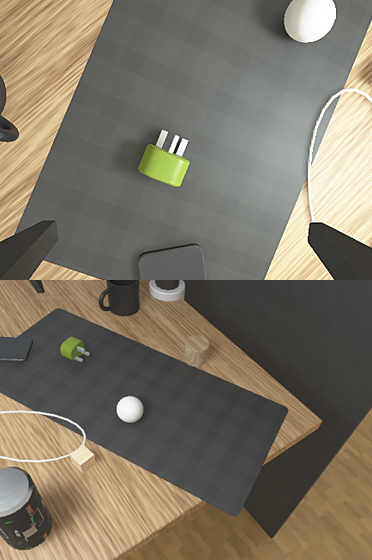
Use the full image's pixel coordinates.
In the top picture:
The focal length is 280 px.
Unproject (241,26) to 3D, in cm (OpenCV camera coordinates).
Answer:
(5.8, -11.7, 29.6)

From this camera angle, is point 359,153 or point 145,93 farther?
point 359,153

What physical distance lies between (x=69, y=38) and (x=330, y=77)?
0.904 ft

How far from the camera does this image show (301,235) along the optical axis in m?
0.319

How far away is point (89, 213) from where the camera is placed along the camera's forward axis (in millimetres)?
284

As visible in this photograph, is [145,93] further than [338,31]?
No

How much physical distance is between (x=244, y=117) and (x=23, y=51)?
8.94 inches

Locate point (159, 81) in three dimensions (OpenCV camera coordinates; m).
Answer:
(-0.026, -0.059, 0.287)

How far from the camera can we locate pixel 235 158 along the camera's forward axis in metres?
0.302

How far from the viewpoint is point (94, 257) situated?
28.7 cm

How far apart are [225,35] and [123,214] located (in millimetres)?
211

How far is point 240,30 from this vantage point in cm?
29.6

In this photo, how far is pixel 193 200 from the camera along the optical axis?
29.8cm

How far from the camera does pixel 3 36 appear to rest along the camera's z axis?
265 millimetres

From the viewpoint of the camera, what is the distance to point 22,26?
26.7 centimetres

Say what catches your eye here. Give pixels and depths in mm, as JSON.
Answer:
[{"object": "ball", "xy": [309, 16], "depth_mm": 261}, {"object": "plug", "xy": [165, 162], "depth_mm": 257}]

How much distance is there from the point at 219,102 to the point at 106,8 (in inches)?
5.74
